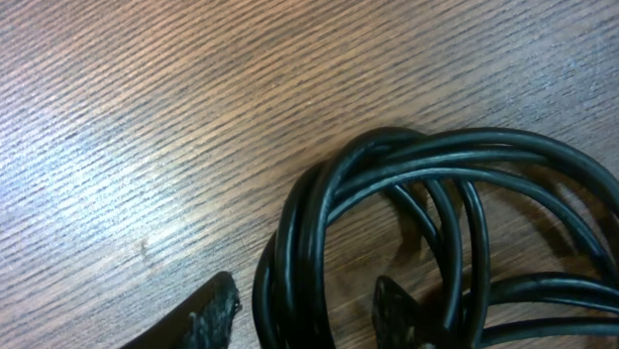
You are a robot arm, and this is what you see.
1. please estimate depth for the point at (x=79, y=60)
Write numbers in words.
Four inches.
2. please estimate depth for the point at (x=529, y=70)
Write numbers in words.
Five inches.
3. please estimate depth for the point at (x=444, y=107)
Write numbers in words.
Five inches.
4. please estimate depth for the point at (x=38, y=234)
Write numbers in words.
Five inches.
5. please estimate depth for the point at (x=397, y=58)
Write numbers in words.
Five inches.
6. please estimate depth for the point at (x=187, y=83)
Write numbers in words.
Five inches.
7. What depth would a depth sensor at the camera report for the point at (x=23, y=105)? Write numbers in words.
Four inches.
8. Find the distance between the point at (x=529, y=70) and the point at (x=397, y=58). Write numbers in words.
Two inches.
